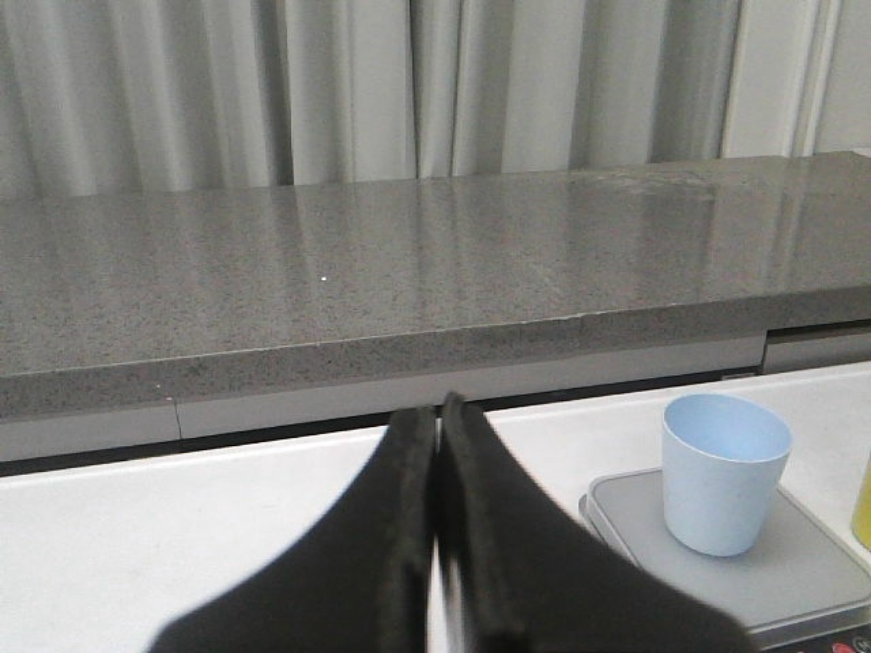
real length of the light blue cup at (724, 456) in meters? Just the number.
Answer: 0.101
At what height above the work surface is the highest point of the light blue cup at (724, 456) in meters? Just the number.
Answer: 0.120
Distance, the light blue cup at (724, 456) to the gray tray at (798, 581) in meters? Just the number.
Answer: 0.083
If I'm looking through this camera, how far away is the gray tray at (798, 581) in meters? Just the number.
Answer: 0.414
